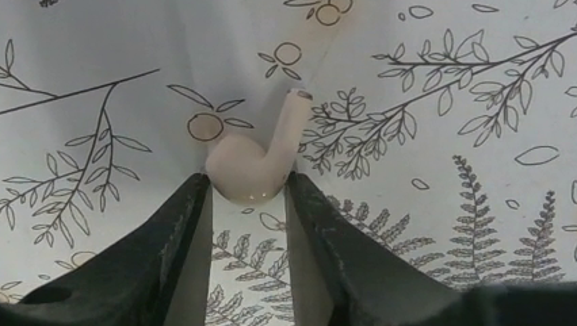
[INFO] depth at point 574,277: 174 mm
[INFO] proximity winner point 165,218 vs point 402,177: point 165,218
[INFO] dist point 461,144 to point 165,218: 78 mm
